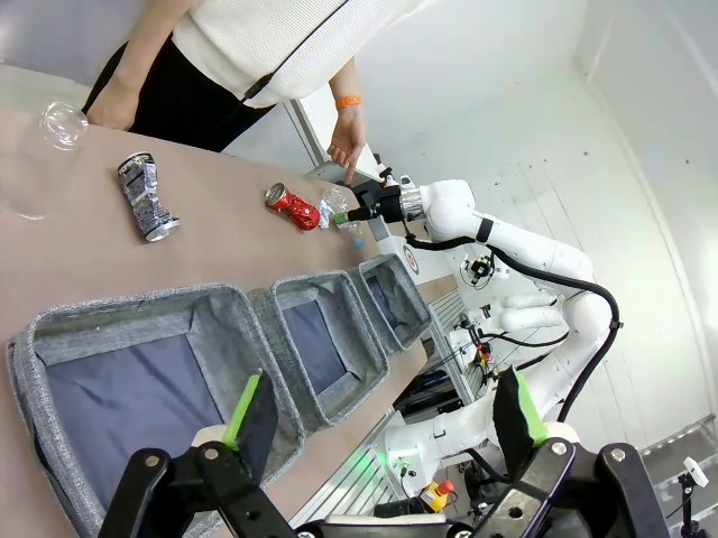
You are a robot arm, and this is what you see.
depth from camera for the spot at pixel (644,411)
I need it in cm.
297 centimetres
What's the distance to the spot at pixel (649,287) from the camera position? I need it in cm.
296 centimetres
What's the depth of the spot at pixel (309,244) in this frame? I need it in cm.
87 centimetres
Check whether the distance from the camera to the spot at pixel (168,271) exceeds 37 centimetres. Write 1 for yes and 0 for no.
1
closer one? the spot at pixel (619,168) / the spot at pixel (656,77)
the spot at pixel (656,77)
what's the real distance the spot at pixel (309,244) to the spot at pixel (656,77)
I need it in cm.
291 centimetres
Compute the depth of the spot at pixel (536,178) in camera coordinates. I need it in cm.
337 centimetres
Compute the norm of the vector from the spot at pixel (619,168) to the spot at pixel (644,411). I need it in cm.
223 centimetres
